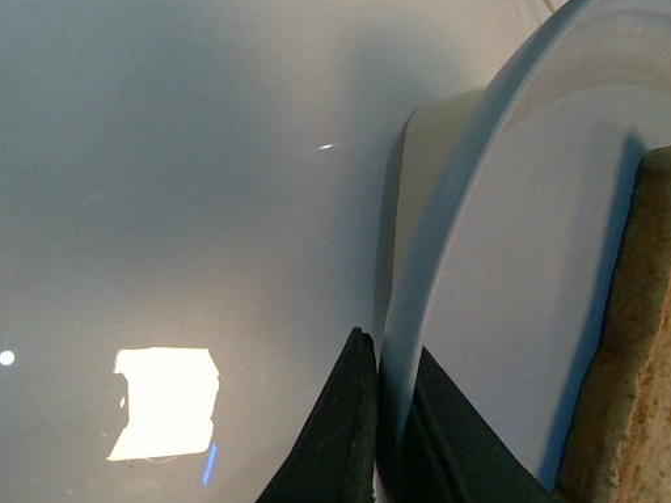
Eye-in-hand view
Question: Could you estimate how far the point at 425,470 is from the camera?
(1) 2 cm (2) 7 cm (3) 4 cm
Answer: (2) 7 cm

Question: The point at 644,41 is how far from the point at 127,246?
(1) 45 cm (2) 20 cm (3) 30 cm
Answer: (3) 30 cm

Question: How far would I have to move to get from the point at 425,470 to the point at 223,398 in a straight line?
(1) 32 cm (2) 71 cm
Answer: (1) 32 cm

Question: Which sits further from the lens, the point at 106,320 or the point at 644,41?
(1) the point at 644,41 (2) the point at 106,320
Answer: (2) the point at 106,320

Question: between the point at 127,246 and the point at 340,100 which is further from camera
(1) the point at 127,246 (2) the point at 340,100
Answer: (2) the point at 340,100

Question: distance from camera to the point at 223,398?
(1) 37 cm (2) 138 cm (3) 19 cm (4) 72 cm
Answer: (1) 37 cm

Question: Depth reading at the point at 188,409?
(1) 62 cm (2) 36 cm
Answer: (2) 36 cm

